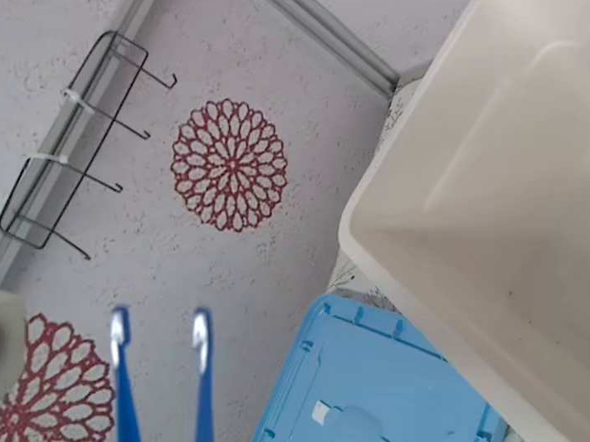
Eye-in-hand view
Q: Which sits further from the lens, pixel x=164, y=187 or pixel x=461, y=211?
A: That's pixel x=164, y=187.
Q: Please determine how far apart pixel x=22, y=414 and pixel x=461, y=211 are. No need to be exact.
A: It comes to 514 mm.
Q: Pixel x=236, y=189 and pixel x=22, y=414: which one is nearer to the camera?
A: That's pixel x=22, y=414.
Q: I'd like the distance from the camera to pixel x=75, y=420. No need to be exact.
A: 662 mm, roughly.
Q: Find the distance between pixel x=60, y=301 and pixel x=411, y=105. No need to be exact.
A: They're about 458 mm apart.
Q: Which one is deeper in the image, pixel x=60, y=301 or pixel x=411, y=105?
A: Pixel x=60, y=301 is the farther one.
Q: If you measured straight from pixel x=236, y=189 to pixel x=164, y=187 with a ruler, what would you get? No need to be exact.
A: Somewhere around 99 mm.
